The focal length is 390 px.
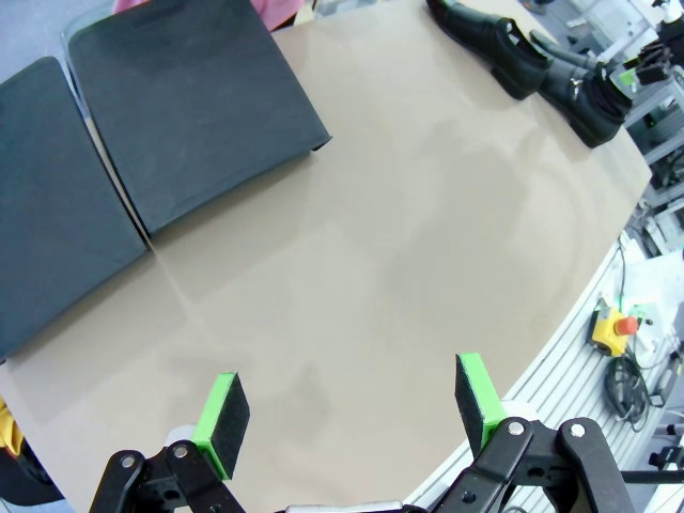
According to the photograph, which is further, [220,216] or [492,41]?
[492,41]

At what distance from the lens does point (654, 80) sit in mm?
434

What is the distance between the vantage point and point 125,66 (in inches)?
12.49

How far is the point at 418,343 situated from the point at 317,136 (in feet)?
0.842

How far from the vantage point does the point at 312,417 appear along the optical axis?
1.251 ft

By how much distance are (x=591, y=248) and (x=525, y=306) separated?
20.0cm

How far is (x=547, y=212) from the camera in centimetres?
54.8

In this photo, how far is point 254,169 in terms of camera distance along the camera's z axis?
0.370 metres

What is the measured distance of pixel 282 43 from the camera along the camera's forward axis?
49.9 centimetres

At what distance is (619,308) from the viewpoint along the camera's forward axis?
0.703 metres

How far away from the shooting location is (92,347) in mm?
337

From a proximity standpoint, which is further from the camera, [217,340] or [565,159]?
[565,159]

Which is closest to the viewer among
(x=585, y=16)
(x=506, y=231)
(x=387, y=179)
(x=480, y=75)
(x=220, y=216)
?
(x=220, y=216)

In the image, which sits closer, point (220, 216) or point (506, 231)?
point (220, 216)

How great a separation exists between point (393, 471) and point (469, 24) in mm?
690

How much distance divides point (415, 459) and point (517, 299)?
0.818 feet

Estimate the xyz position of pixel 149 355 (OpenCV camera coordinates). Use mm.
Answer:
(-198, 94, 353)

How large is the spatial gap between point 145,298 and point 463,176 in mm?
432

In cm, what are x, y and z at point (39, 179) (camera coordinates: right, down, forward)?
(-28.6, -7.9, 27.8)

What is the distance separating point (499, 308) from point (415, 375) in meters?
0.150

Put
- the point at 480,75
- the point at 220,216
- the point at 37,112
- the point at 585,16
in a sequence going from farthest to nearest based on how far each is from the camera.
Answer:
the point at 585,16
the point at 480,75
the point at 220,216
the point at 37,112

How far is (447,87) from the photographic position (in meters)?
0.560

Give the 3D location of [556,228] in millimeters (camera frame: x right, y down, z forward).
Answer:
(334, -54, 545)
